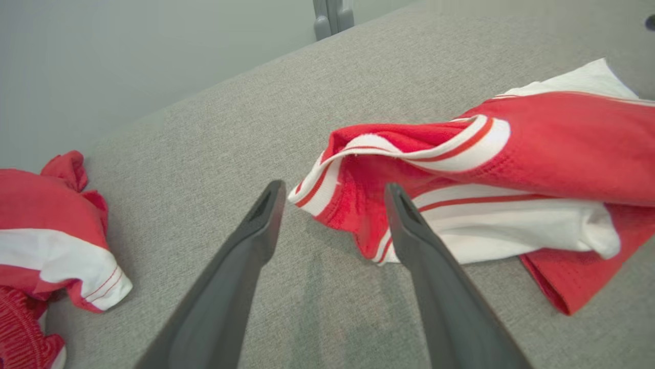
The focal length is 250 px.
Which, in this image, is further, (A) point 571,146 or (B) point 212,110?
(B) point 212,110

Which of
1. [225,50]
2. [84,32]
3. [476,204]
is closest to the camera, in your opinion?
[476,204]

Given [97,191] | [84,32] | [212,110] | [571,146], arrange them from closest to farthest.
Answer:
[571,146], [97,191], [212,110], [84,32]

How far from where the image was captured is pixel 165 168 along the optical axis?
24.0cm

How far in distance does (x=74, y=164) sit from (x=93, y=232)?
0.13 m

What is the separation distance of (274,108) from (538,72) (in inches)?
10.18

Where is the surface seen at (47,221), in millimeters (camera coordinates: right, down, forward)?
(-220, 36, 187)

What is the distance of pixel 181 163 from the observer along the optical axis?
9.43 inches

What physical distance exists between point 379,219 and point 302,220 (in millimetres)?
60

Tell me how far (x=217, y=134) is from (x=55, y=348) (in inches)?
7.97

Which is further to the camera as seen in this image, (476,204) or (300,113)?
(300,113)

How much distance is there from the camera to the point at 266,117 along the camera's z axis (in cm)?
25.4

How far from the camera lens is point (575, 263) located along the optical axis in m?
0.14

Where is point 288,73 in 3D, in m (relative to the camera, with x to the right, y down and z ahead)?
(-0.042, -0.120, 0.292)

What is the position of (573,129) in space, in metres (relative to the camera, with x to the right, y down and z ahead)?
(0.118, -0.022, 0.113)

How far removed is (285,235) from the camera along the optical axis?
0.18m

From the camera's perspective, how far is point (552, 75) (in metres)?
0.22

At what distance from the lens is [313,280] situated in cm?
16.9

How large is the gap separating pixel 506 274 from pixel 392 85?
18.4 centimetres

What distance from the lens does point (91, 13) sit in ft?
1.29

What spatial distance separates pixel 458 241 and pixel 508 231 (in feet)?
0.09

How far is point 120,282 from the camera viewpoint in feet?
0.56

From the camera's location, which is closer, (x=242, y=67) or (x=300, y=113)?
(x=300, y=113)
